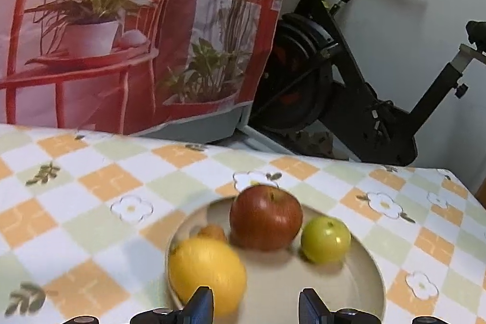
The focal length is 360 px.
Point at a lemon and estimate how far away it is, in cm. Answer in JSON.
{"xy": [209, 276], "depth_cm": 24.7}
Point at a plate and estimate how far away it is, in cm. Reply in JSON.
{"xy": [286, 299], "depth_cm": 30.6}
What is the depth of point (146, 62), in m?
0.88
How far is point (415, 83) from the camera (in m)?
1.29
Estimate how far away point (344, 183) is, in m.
0.49
